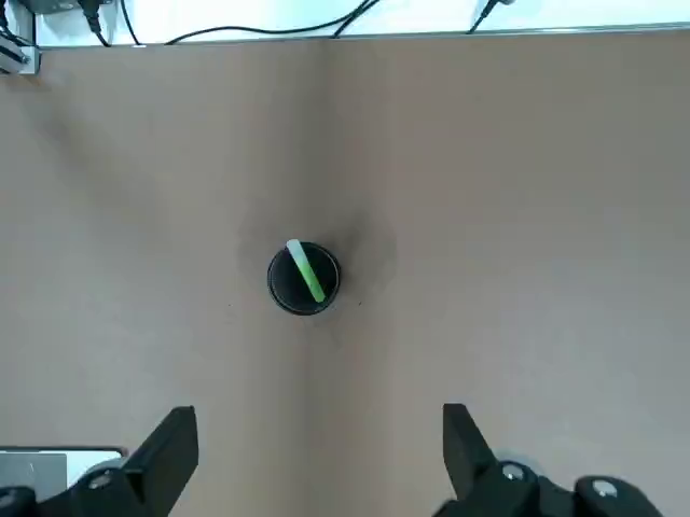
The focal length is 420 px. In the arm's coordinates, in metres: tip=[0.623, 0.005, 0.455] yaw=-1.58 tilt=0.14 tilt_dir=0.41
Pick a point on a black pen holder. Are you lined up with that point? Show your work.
Black pen holder: at (288, 288)
Spot straight below the gripper: (359, 302)
Error right in the image ≈ -0.085 m
Error up in the image ≈ 0.025 m
Image right, in the arm's axes = (cos(yaw), sin(yaw)) = (cos(-1.58), sin(-1.58)) = (-0.009, -1.000)
Image up, in the arm's axes = (-sin(yaw), cos(yaw)) = (1.000, -0.009)
Move = error right × image right + error up × image up = -0.085 × (-0.009, -1.000) + 0.025 × (1.000, -0.009) = (0.026, 0.085) m
New position = tip + move = (0.623, 0.005) + (0.026, 0.085) = (0.649, 0.090) m
Distance to move = √(0.026² + 0.085²) = 0.089 m
Lined up (within 0.02 m)? 0.089 ≥ 0.02, so no
